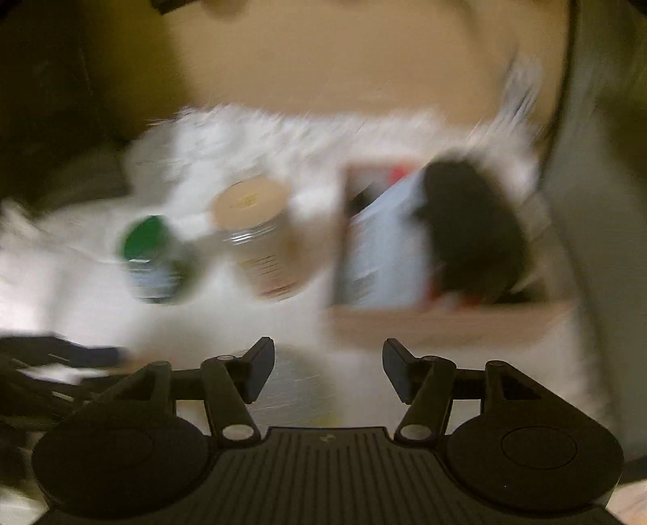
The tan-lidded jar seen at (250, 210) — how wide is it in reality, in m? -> ~0.057 m
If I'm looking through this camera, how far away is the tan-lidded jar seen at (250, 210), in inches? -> ~9.5 in
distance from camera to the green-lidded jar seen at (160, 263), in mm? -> ~270 mm
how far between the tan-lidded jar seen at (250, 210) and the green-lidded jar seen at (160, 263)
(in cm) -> ~11.5 cm
